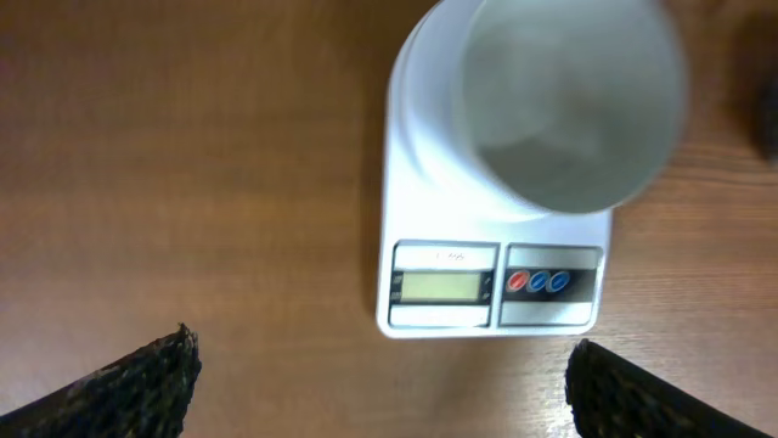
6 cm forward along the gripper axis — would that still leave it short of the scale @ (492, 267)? Yes
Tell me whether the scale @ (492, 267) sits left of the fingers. No
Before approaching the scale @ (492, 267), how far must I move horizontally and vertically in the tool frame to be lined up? Right 6.6 cm / down 6.6 cm
